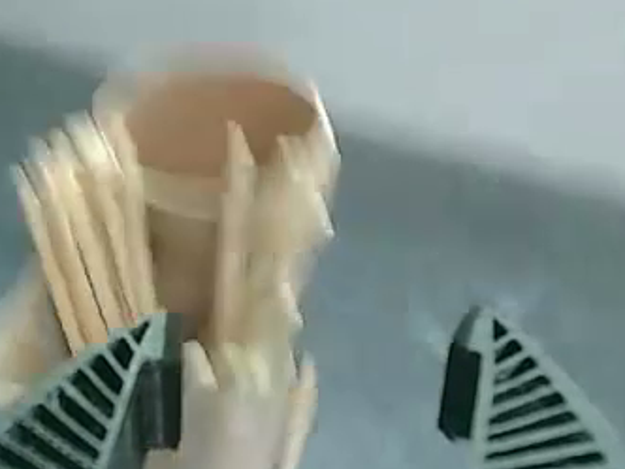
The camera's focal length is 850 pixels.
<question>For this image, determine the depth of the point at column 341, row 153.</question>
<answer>50.6 cm</answer>
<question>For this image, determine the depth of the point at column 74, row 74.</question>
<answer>53.7 cm</answer>
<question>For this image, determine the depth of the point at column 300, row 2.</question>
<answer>52.5 cm</answer>
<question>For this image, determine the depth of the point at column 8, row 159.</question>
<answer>47.6 cm</answer>
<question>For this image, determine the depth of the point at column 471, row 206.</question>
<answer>48.3 cm</answer>
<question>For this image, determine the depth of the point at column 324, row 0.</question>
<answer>51.9 cm</answer>
